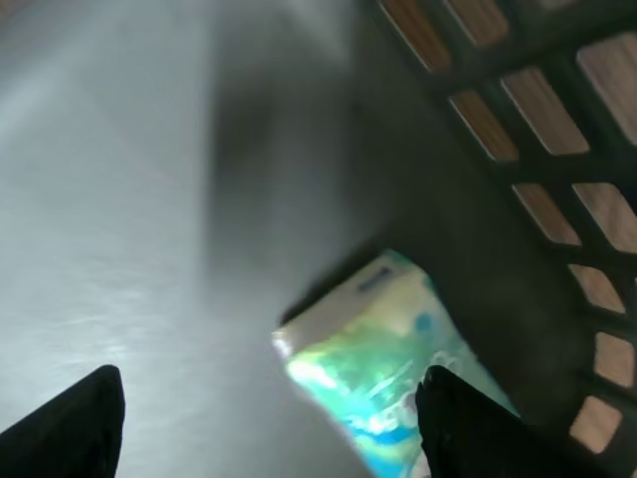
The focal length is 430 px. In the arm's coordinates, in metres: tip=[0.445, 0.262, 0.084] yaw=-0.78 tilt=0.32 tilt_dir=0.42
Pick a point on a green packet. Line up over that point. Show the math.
Green packet: pixel (360, 345)
Going straight down, the gripper lands at: (243, 304)
Gap right in the picture ≈ 0.035 m
Gap up in the picture ≈ -0.007 m
Picture right, in the arm's axes = (cos(yaw), sin(yaw)) = (cos(-0.78), sin(-0.78)) = (0.711, -0.703)
Picture up, in the arm's axes = (-sin(yaw), cos(yaw)) = (0.703, 0.711)
Move = gap right × picture right + gap up × picture up = 0.035 × (0.711, -0.703) + (-0.007) × (0.703, 0.711) = (0.020, -0.030) m
Goal = tip + move = (0.445, 0.262) + (0.020, -0.030) = (0.465, 0.232) m
Length of the move = √(0.020² + (-0.030)²) = 0.036 m
Lined up before moving (within 0.02 m)? 0.036 ≥ 0.02, so no
